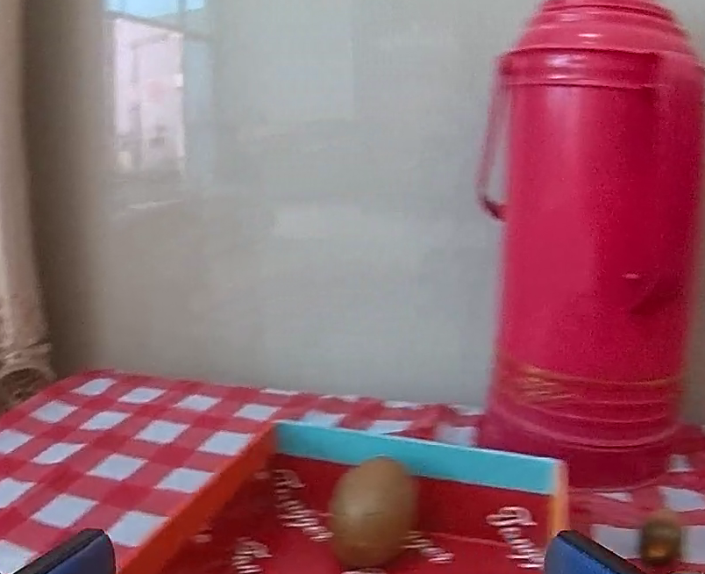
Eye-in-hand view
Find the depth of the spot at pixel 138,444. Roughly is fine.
The camera is 0.46 meters from the spot at pixel 138,444.
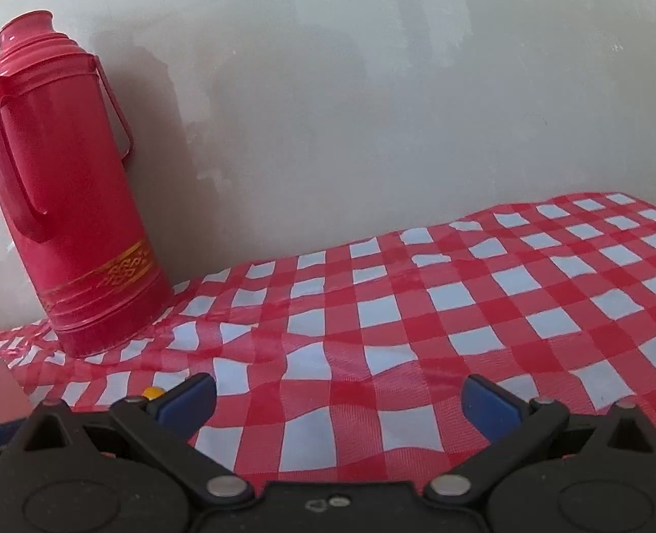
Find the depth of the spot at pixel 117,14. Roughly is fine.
The camera is 0.32 meters from the spot at pixel 117,14.
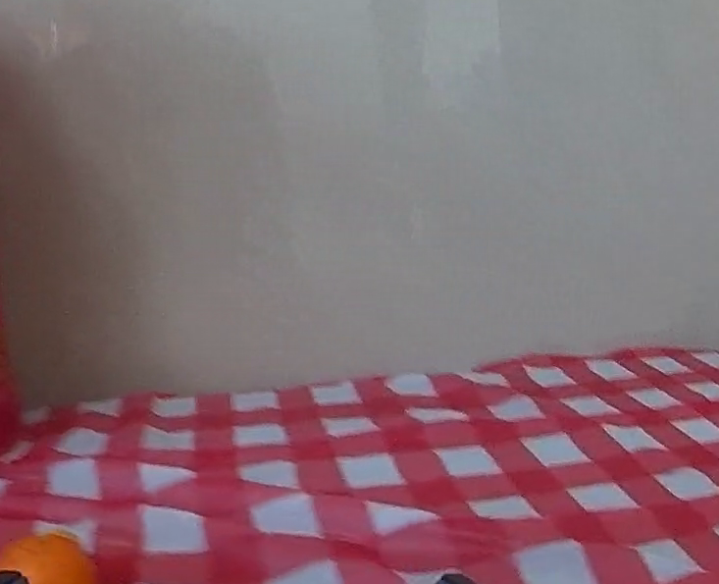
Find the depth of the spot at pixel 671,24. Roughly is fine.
The camera is 0.56 meters from the spot at pixel 671,24.
